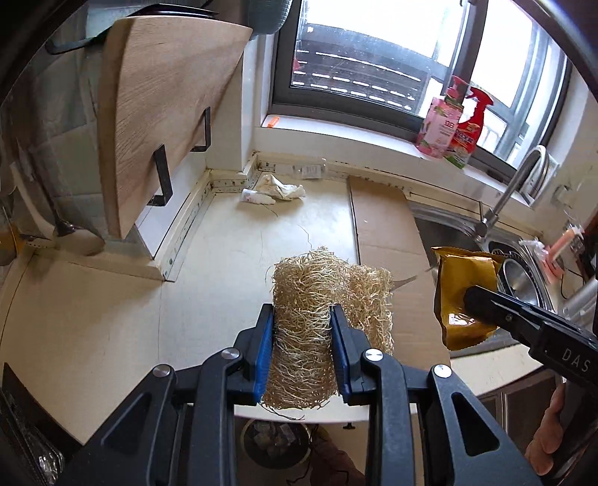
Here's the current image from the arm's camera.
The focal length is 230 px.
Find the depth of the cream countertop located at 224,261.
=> That's 38.0 centimeters.
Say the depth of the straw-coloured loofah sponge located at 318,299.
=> It's 10.9 centimeters away.
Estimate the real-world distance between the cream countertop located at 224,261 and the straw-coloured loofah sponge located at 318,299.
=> approx 30.2 centimeters
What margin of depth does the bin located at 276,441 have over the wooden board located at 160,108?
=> About 52.2 centimeters further away.
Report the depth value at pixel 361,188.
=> 54.7 centimeters, roughly.
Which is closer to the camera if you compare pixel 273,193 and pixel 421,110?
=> Pixel 273,193 sits closer.
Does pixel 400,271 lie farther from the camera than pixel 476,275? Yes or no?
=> Yes.
